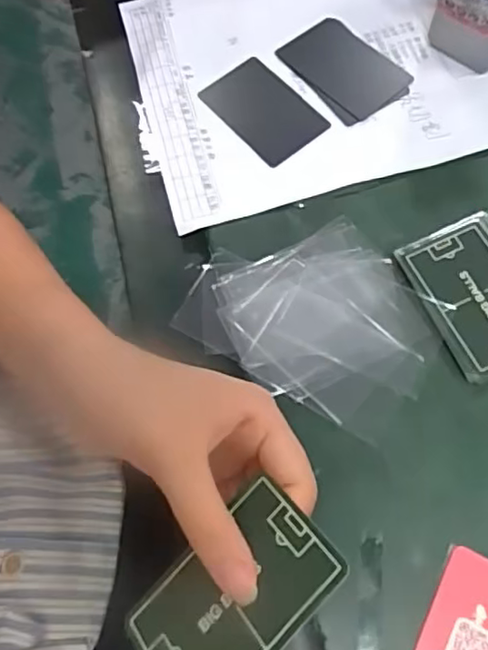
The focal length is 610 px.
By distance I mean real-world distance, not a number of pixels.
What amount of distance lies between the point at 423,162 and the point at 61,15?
1398 millimetres

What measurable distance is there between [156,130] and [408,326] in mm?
215

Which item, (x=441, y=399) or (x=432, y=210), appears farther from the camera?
(x=432, y=210)

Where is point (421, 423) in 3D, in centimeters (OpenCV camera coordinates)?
(9.5, 5.1, 33.3)

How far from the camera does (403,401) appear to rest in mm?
337

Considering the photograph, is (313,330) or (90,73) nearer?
(313,330)

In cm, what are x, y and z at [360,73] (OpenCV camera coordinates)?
(8.1, -17.6, 41.4)

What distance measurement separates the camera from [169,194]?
39.8 cm

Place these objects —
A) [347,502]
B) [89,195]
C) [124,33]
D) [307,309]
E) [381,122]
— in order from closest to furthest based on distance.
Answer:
[347,502] → [307,309] → [381,122] → [124,33] → [89,195]

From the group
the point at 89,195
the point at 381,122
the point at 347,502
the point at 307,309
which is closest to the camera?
the point at 347,502

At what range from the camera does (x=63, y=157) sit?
1344mm

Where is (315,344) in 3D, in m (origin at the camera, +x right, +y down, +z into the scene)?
(0.041, 0.010, 0.353)

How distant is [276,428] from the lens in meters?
0.261

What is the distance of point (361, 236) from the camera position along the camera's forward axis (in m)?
0.375

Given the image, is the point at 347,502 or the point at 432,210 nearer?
the point at 347,502

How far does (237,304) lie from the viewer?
361mm

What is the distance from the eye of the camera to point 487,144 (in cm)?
39.0

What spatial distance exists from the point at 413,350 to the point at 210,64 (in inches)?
9.70

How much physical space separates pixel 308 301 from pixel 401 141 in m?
0.131

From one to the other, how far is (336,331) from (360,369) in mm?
26

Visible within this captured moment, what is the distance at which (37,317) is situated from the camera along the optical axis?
296 mm

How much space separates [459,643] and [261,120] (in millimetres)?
322

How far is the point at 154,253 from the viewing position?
0.391m
